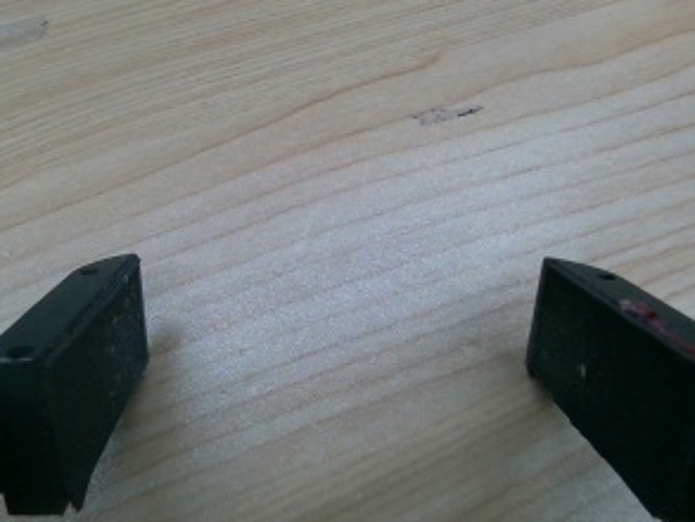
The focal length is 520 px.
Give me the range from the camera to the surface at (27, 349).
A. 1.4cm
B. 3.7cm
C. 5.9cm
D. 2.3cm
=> C. 5.9cm
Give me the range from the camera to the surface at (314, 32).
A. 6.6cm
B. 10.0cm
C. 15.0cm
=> C. 15.0cm
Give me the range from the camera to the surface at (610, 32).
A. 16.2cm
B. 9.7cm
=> A. 16.2cm
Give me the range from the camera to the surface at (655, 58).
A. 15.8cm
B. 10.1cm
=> A. 15.8cm
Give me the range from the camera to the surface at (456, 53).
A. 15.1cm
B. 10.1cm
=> A. 15.1cm
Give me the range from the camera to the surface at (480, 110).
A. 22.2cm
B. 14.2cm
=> B. 14.2cm
